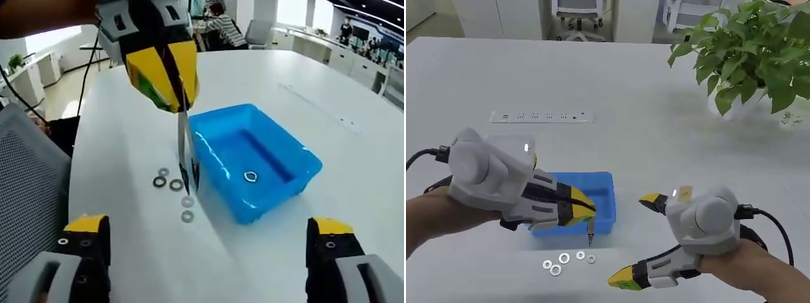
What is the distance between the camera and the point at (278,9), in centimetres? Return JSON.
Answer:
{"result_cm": 327.8}
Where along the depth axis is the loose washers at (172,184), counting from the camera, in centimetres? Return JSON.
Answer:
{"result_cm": 24.2}
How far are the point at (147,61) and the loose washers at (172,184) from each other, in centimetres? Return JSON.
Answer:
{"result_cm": 17.3}
